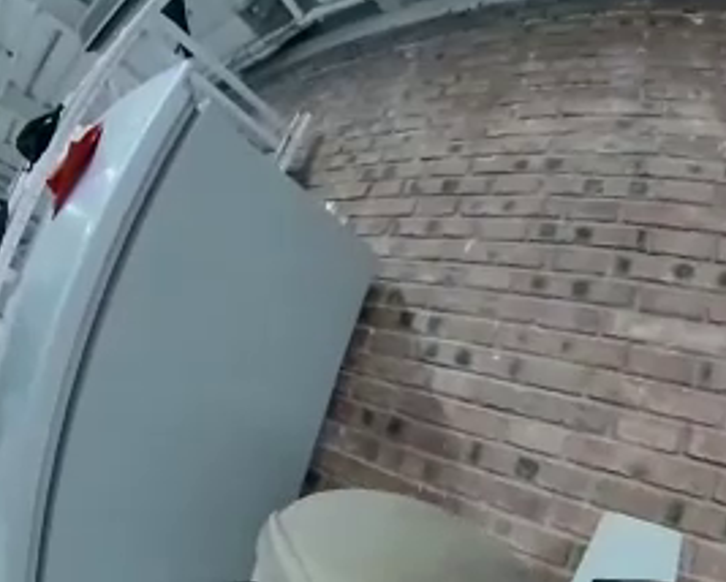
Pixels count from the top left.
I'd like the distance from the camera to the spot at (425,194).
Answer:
1053 millimetres.
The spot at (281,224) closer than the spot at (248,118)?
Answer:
Yes.
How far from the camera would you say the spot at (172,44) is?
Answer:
1088 millimetres.
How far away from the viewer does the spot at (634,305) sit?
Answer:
642 millimetres.
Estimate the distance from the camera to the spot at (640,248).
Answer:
679 millimetres.
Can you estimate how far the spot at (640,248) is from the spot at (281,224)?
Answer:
657 millimetres.
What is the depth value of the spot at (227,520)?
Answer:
674 millimetres.
